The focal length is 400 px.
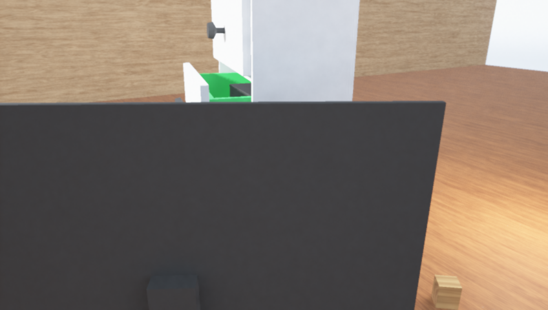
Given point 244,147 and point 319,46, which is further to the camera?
point 319,46

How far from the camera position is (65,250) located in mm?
460

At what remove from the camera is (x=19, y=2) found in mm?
2368

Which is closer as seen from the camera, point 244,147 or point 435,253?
point 244,147

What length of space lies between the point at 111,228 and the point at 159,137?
12.5cm

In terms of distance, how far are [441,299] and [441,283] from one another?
0.033m

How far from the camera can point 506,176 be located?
1.515m

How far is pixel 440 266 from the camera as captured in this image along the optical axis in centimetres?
96.9

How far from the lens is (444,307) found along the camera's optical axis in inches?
32.64

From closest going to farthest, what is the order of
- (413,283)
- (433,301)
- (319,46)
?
(413,283), (319,46), (433,301)

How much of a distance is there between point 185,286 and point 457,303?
2.046ft

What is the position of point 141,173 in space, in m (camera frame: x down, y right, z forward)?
(0.020, -0.145, 0.434)

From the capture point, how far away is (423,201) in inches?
18.34

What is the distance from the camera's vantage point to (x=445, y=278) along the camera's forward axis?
83.7 cm

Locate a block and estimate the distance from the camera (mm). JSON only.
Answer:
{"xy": [446, 292], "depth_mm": 816}

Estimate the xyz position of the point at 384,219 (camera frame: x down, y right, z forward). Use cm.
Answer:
(7.6, 13.1, 47.1)

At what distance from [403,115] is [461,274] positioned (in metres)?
0.676

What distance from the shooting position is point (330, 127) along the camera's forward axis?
1.407 ft
